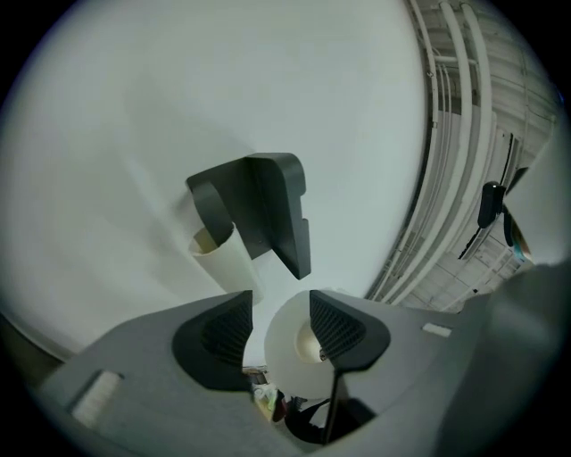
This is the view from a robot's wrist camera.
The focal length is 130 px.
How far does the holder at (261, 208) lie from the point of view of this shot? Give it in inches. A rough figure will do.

9

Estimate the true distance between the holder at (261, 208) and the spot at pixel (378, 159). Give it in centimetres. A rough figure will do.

45

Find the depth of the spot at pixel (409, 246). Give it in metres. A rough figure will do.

1.40

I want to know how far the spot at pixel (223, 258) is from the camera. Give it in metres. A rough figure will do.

0.11

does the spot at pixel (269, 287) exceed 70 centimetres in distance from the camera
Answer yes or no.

No

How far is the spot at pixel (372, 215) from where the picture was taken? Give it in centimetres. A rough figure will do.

55

